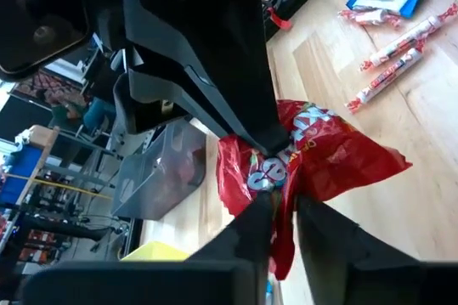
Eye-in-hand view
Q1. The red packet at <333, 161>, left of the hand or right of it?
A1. right

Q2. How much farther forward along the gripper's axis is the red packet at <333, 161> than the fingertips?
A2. 0.2 inches

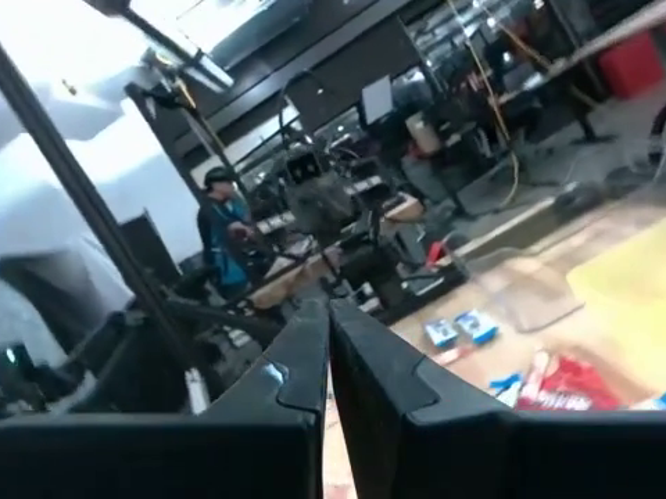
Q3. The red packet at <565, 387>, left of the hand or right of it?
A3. right

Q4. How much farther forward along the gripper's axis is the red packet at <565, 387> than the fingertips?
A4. 8.6 inches

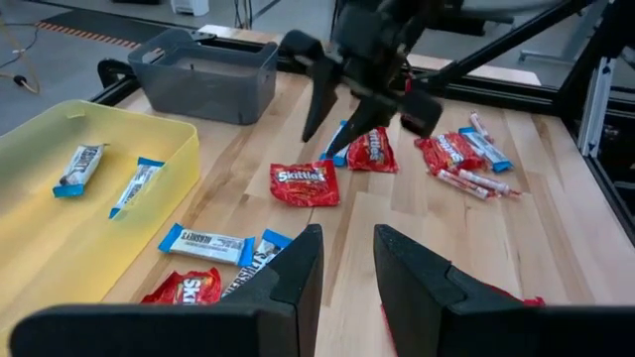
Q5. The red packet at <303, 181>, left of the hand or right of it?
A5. left

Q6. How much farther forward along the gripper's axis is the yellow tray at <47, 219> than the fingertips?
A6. 8.2 inches

